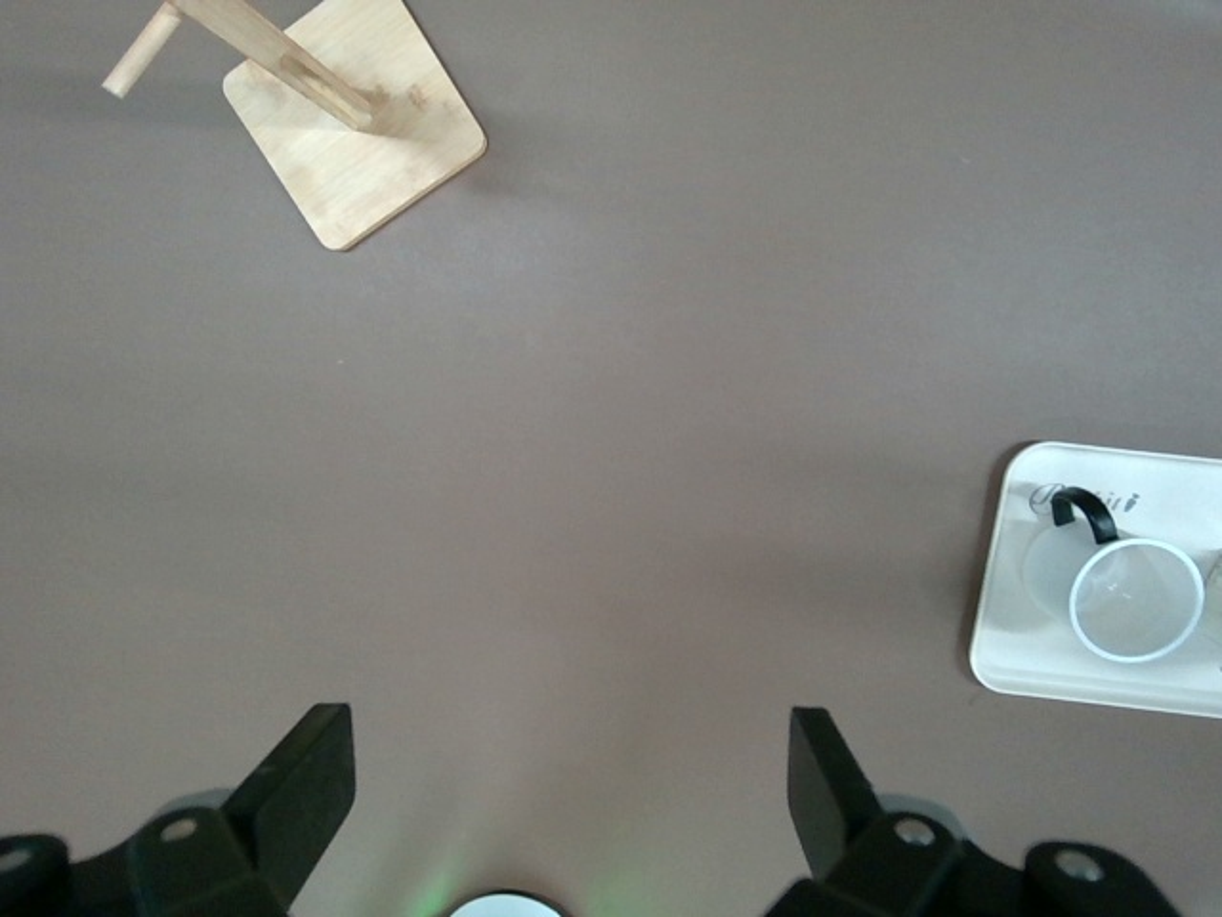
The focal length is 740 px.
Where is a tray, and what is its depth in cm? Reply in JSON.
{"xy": [1165, 497], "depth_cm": 60.9}
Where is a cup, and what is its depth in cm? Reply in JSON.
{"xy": [1131, 593], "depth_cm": 57.4}
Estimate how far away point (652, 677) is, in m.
0.662
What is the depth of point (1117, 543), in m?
0.532
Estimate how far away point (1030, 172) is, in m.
0.576
